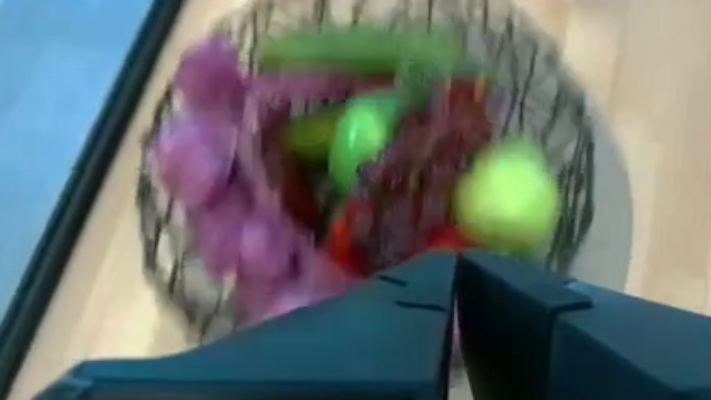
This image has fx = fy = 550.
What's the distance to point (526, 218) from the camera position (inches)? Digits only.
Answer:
13.5
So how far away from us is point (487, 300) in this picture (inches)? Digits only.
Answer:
3.3
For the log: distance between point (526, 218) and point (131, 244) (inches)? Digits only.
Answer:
13.4
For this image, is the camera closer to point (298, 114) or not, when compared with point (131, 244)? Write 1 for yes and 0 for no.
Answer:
1
